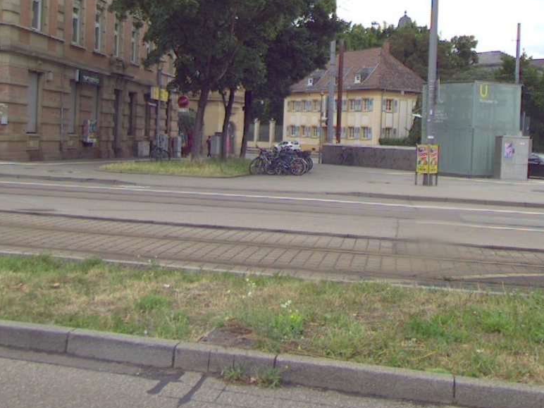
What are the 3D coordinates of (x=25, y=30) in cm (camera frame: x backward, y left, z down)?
(-2614, 961, -644)

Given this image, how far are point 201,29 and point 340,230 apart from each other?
55.9 ft

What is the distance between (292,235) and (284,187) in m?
9.03

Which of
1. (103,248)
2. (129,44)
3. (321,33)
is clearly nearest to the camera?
(103,248)

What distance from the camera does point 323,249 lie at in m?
8.43

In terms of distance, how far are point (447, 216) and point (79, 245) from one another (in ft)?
24.3

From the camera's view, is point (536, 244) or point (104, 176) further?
point (104, 176)

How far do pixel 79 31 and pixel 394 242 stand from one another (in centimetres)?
2606

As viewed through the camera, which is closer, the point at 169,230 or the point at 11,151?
the point at 169,230

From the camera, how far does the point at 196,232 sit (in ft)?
30.7

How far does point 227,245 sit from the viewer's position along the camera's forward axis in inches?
327

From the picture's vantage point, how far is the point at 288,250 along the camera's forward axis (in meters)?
8.34

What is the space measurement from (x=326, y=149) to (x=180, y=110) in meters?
11.6

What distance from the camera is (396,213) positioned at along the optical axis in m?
13.2

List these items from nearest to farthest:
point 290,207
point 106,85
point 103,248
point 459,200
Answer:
point 103,248
point 290,207
point 459,200
point 106,85

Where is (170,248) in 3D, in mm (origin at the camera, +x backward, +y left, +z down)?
(-8108, 1186, 491)

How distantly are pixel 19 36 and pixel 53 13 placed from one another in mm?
3304

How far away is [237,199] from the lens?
46.3 feet

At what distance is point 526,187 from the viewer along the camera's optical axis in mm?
20701

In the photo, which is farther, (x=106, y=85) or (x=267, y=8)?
(x=106, y=85)

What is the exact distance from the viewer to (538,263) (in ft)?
27.0

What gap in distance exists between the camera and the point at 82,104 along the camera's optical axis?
32.4 m

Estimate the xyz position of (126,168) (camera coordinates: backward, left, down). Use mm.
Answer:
(-22046, 4659, -1089)
